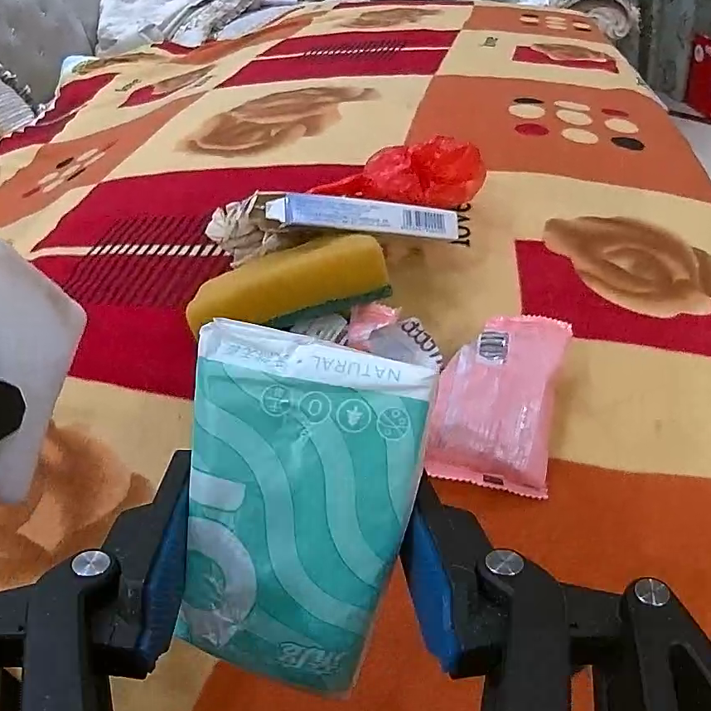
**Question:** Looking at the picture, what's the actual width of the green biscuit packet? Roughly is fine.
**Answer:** 0.04 m.

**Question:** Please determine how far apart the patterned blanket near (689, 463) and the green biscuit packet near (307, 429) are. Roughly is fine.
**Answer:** 0.22 m.

